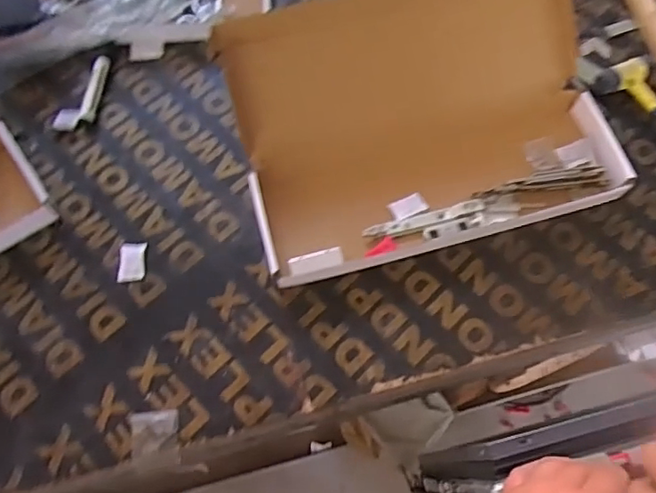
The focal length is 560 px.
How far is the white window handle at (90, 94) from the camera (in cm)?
69.1
